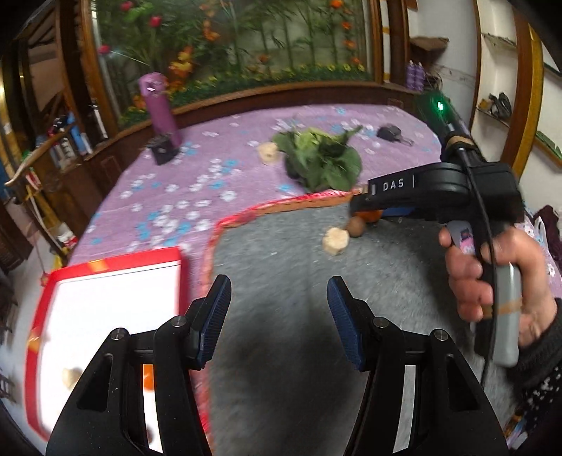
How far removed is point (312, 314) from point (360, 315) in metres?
0.102

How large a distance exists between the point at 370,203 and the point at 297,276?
9.9cm

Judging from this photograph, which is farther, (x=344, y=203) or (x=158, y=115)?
(x=158, y=115)

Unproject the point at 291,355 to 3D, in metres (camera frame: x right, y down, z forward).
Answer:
(0.010, 0.100, 0.151)

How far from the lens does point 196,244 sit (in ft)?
0.841

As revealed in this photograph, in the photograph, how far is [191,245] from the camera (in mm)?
257

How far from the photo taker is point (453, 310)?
0.149 metres

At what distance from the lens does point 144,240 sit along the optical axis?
0.275m

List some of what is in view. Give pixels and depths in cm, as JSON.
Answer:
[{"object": "purple floral tablecloth", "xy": [218, 175], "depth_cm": 36.7}, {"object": "purple cylinder", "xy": [160, 105], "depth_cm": 42.5}]

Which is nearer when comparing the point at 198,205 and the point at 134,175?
the point at 198,205

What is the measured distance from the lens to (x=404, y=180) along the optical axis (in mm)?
130

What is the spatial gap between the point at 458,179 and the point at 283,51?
4.591 feet

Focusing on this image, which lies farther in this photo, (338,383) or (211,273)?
(211,273)

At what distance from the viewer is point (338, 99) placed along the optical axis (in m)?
1.175

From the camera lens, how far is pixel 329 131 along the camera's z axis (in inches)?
18.22

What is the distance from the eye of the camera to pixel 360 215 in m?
0.232

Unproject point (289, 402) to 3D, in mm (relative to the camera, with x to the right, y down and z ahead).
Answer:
(9, 129, 123)

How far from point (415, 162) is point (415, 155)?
3.9 cm
